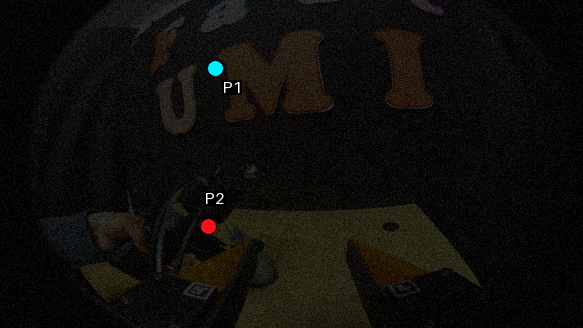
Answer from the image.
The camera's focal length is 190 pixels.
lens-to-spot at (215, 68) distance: 56.6 centimeters
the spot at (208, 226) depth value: 61.7 centimeters
